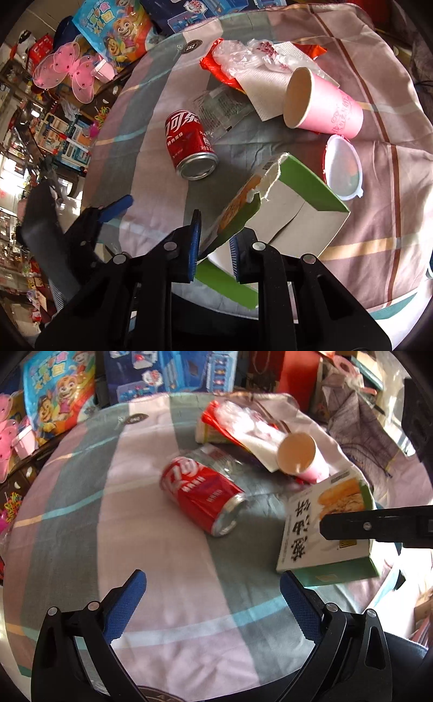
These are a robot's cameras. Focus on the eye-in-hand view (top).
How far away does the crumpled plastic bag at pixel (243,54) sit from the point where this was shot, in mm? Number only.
176
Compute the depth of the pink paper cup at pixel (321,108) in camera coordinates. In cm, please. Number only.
12.3
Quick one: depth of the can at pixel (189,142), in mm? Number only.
200
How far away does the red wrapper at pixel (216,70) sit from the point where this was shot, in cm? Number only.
20.1
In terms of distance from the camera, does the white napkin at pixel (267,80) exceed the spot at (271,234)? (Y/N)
Y
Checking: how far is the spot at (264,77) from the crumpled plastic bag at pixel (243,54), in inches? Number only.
1.8
